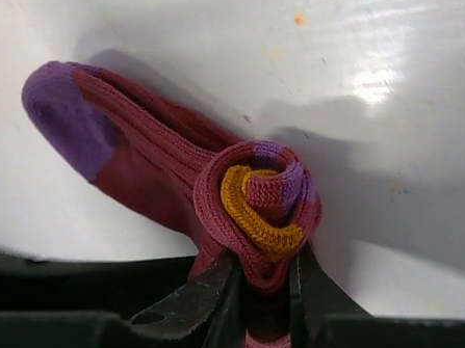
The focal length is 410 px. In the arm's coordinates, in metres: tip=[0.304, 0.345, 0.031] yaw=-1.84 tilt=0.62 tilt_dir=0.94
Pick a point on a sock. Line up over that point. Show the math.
Sock: pixel (256, 205)
Where the gripper would land: (299, 214)
Error right in the image ~ 0.004 m
Error up in the image ~ 0.028 m
Image right, in the arm's axes = (cos(yaw), sin(yaw)) = (cos(-1.84), sin(-1.84)) = (-0.266, -0.964)
Image up, in the arm's axes = (-sin(yaw), cos(yaw)) = (0.964, -0.266)
Move = error right * image right + error up * image up = 0.004 * (-0.266, -0.964) + 0.028 * (0.964, -0.266) = (0.026, -0.011) m
Target = tip + move = (0.304, 0.345) + (0.026, -0.011) = (0.330, 0.334) m
Distance to move = sqrt(0.026**2 + (-0.011)**2) = 0.028 m
Lined up already (within 0.02 m)? 0.028 >= 0.02, so no
